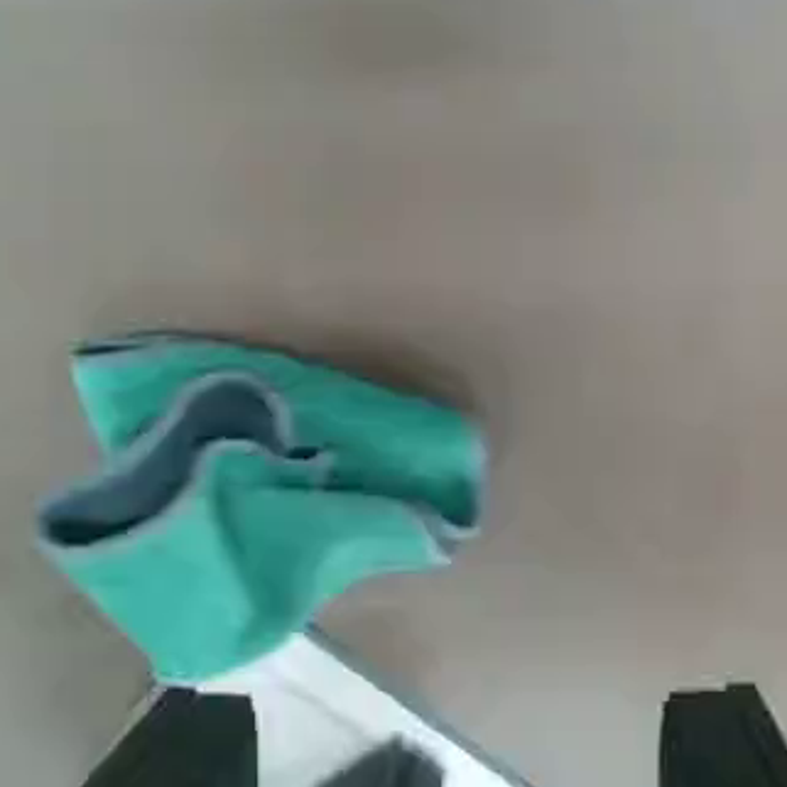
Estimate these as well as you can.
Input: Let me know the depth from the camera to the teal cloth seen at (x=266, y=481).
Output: approximately 0.293 m
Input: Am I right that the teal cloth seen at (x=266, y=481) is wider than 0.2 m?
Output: no
